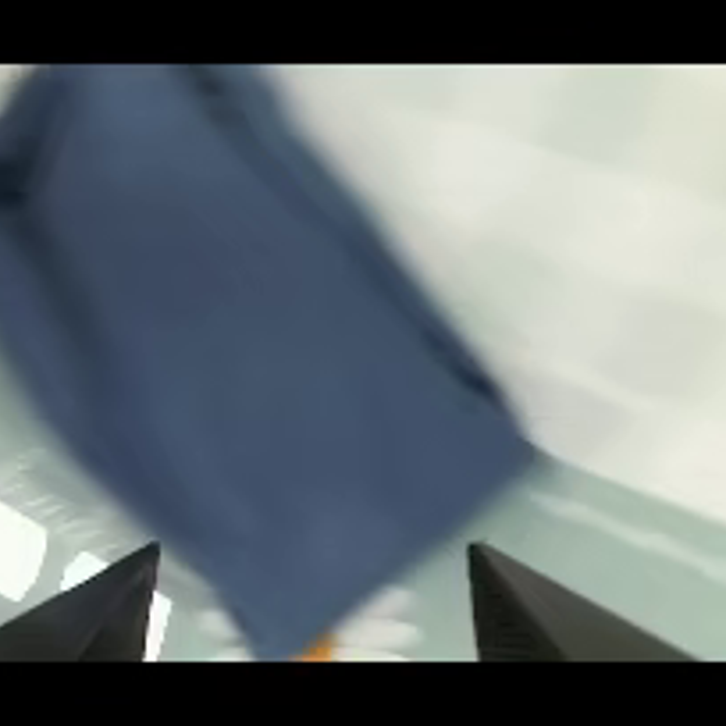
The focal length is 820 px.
**Question:** Report the depth value at the spot at <613, 186>. Give it in inches.
**Answer:** 13 inches

**Question:** Estimate the true distance between the spot at <311, 115> and the spot at <695, 375>. Give it in inches.
**Answer:** 8 inches

**Question:** I'd like the distance from the camera to the spot at <346, 176>. Give it in inches.
**Answer:** 15 inches

**Question:** Tell me the distance from the viewpoint to the spot at <567, 265>. Give it in inches.
**Answer:** 14 inches

**Question:** please estimate depth for the spot at <695, 375>
Give it in inches.
**Answer:** 13 inches

**Question:** What is the distance between the camera and the spot at <311, 115> (inches)?
**Answer:** 15 inches

**Question:** Q: distance between the spot at <613, 186> and the spot at <432, 204> (inches)?
**Answer:** 3 inches

